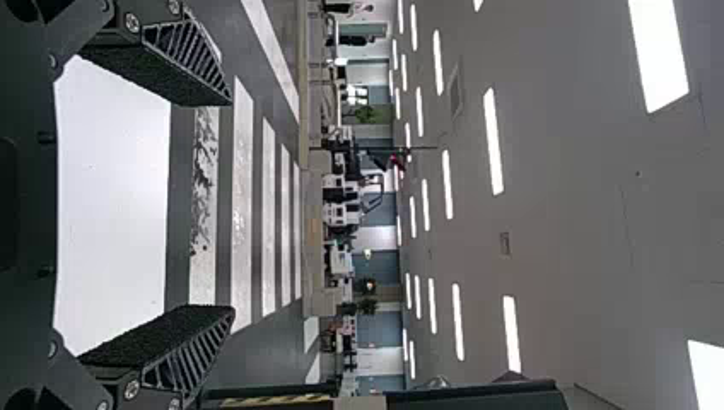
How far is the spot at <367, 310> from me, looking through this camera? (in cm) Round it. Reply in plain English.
The estimated depth of the spot at <367, 310> from the camera is 1319 cm.
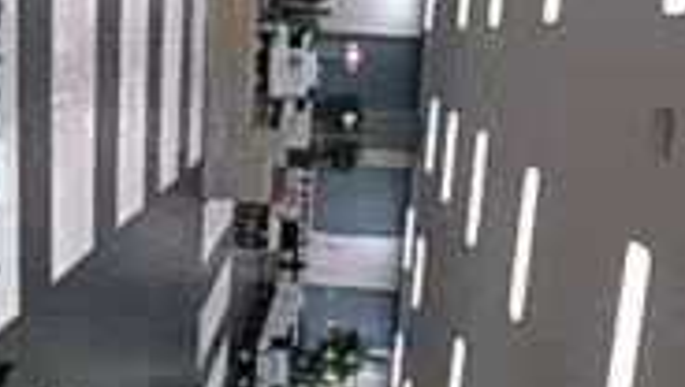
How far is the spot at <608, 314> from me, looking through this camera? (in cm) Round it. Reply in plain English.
The estimated depth of the spot at <608, 314> from the camera is 467 cm.
